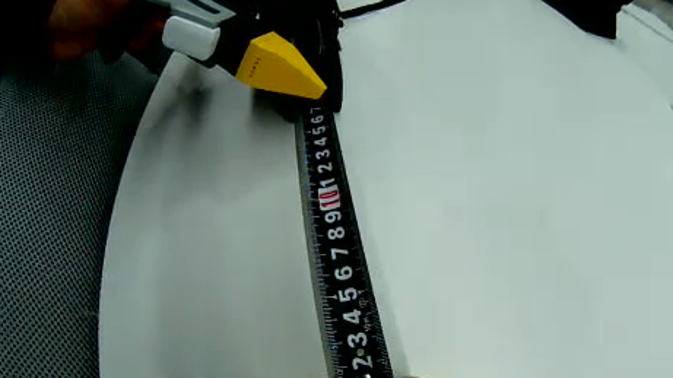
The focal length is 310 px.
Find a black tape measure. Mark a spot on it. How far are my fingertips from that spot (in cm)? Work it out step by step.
Where the fingertips would meet: pixel (382, 367), depth ≈ 12.5 cm
Black tape measure: pixel (348, 311), depth ≈ 11.6 cm
Ahead = object depth − fingertip depth = 11.6 − 12.5 = -0.9 cm
Right of the fingertips ≈ -1.4 cm
Down from the fingertips ≈ -2.9 cm
Total distance = √(ahead² + right² + down²) = √((-0.9)² + (-1.4)² + (-2.9)²) = 3.3 cm
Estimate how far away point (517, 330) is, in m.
0.131
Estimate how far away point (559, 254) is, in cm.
14.5
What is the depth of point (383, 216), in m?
0.159
